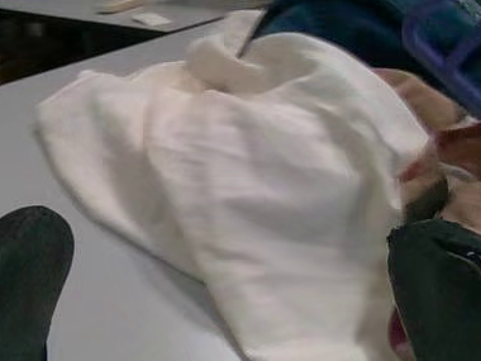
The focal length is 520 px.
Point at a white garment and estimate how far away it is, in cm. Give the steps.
Position in the image: (286, 174)
Opposite edges: (229, 329), (416, 119)
Span in pixels = sqrt((416 - 229)**2 + (329 - 119)**2) = 281 px
True span ~ 16.0 cm
Distance = focal length * true span / span in pixels = 520 * 16.0 / 281 = 29.6 cm
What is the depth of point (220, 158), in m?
0.324
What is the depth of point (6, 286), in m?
0.074
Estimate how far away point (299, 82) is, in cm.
32.9
